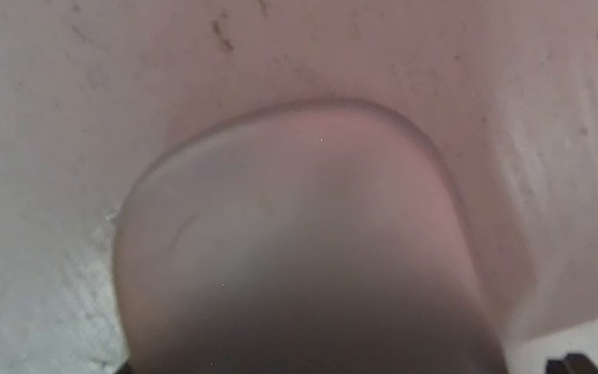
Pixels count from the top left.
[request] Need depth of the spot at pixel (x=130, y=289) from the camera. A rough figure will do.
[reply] ~0.08 meters.
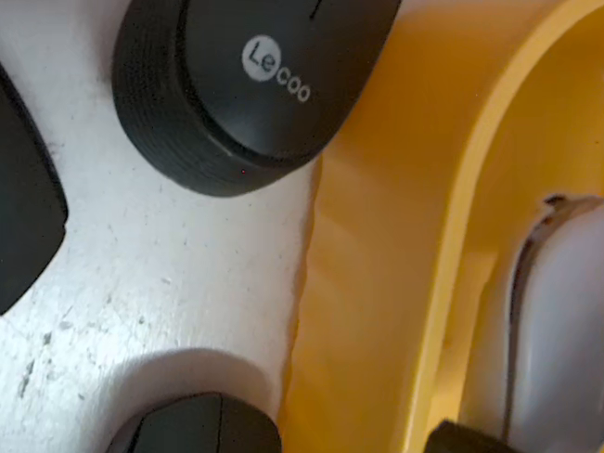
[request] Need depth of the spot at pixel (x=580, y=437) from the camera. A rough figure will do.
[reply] ~0.18 meters.
